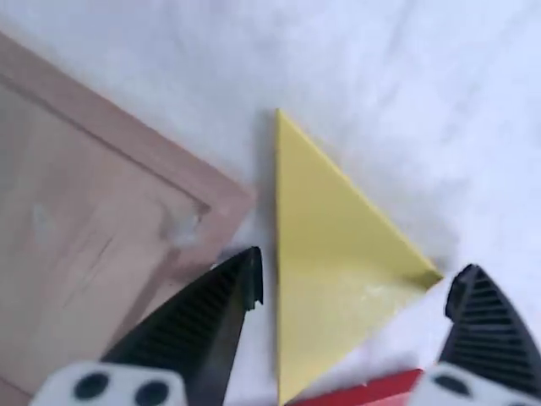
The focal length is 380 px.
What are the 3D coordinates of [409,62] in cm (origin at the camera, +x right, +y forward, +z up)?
(3.3, 9.9, 3.6)

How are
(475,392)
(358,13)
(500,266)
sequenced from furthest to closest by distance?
(500,266) > (358,13) > (475,392)

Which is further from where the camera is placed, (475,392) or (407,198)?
(407,198)

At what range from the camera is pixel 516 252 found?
117 millimetres

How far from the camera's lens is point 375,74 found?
100 mm

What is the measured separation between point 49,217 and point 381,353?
11.3 cm

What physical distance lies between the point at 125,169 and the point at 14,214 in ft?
0.121

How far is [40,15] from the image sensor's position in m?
0.094

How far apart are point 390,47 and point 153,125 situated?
0.066m

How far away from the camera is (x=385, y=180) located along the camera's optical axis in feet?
0.358

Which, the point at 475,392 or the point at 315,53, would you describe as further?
the point at 315,53

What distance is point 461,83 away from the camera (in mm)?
101

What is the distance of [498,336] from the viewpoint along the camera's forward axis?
8.8cm

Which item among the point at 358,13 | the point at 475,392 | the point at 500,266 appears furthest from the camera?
the point at 500,266

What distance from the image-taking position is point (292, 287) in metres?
0.116

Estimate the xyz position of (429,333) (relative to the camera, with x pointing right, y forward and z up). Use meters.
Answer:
(0.050, 0.127, -0.043)

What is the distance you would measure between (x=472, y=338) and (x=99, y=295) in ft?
0.350

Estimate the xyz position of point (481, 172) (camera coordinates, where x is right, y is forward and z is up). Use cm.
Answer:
(5.7, 10.9, 0.9)

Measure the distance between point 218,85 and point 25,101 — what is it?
51mm

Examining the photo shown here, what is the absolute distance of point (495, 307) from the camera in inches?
3.79

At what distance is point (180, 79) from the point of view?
99 mm

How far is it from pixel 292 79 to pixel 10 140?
0.258 feet
